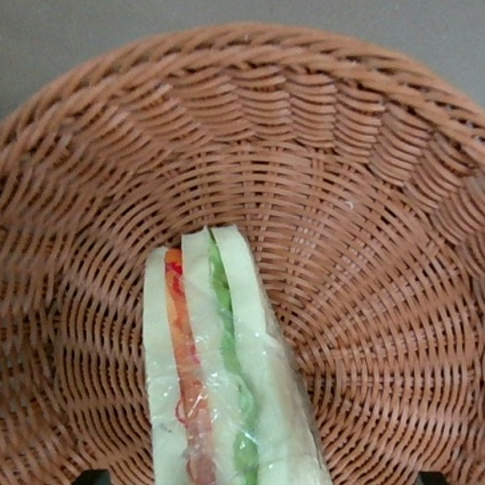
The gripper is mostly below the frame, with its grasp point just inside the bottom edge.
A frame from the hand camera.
the sandwich at [229, 441] depth along approach from the gripper tips:
1 centimetre.
the sandwich at [229, 441] left or right of hand:
Left.
